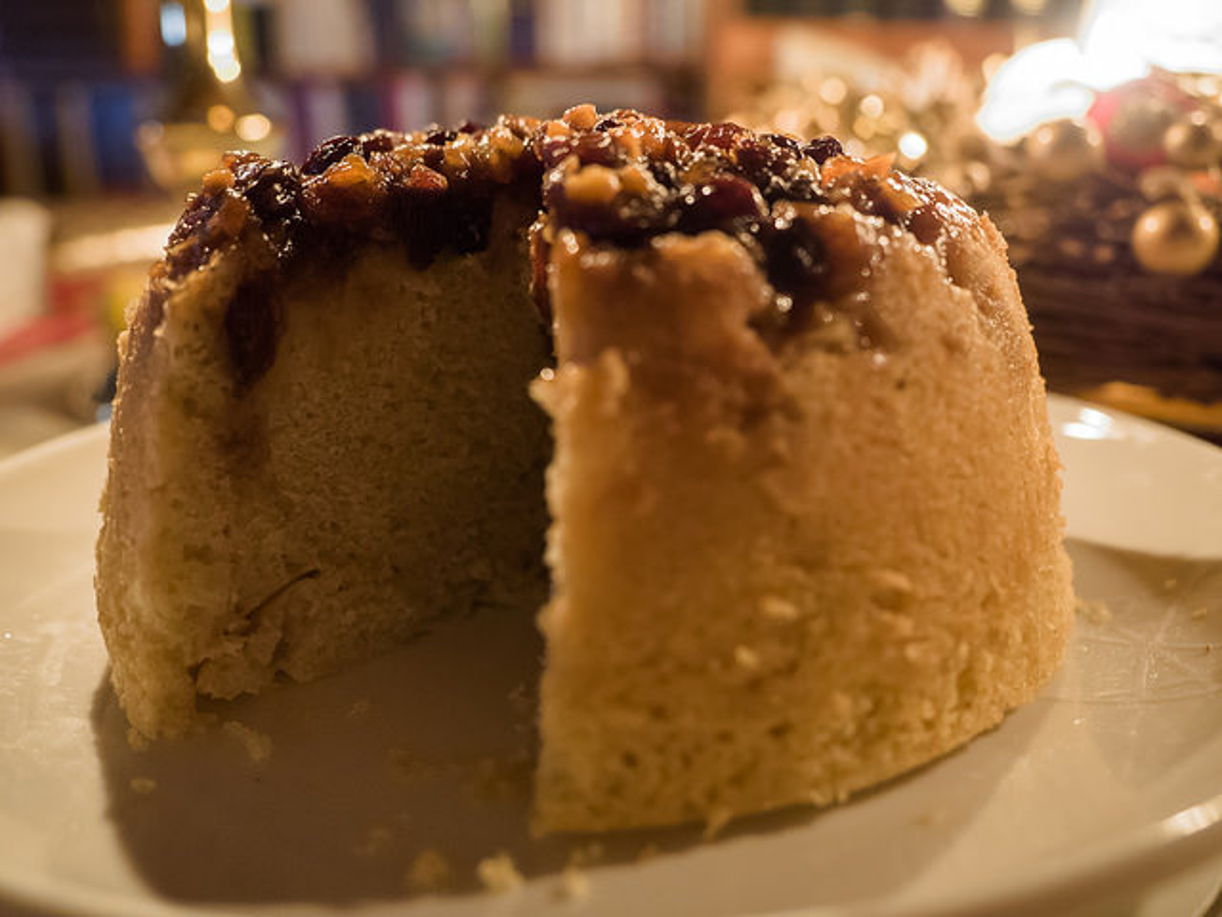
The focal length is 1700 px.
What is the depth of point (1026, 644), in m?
0.241
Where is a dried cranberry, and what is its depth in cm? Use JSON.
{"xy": [795, 260], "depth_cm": 22.1}
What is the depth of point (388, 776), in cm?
23.4
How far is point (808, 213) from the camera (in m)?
0.224
